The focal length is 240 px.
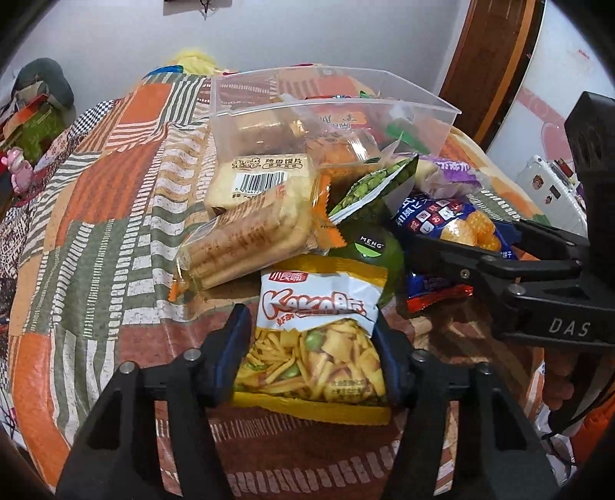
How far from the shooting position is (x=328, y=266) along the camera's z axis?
0.109 metres

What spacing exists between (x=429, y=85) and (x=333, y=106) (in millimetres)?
2302

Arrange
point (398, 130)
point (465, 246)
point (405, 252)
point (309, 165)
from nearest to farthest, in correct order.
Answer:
point (465, 246) < point (405, 252) < point (309, 165) < point (398, 130)

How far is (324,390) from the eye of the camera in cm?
7.2

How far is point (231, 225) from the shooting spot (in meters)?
0.111

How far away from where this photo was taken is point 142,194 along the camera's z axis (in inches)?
8.01

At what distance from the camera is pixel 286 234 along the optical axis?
0.335 feet

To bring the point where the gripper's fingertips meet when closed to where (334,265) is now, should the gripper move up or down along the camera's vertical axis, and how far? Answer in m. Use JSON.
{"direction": "up", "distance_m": 0.027}

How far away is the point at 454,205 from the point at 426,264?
46 mm

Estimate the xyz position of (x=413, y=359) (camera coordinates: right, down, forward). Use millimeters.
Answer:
(37, 39, 71)

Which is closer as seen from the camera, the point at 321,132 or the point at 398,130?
the point at 321,132

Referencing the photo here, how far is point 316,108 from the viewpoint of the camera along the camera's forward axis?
0.504 ft

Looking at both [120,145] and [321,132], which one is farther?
[120,145]

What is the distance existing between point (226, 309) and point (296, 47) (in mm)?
1672

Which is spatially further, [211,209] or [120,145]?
[120,145]

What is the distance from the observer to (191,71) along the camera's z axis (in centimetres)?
53.1

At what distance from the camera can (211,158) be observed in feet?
0.732

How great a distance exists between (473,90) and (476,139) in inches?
34.10

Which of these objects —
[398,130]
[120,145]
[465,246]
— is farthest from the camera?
[120,145]

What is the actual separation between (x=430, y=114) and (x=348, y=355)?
22.7 centimetres

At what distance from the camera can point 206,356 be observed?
74 mm

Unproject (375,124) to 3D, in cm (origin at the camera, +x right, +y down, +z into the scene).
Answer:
(5.9, -10.9, 18.1)

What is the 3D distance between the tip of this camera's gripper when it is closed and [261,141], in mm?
124

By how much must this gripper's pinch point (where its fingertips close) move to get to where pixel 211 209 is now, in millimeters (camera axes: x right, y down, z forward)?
(-59, -59, 5)

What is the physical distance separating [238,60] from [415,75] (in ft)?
4.814

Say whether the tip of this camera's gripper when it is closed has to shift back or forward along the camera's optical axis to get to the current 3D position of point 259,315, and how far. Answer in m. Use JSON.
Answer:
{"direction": "back", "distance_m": 0.031}

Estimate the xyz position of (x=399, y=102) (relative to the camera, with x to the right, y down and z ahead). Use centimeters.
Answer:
(8.0, -12.8, 16.7)
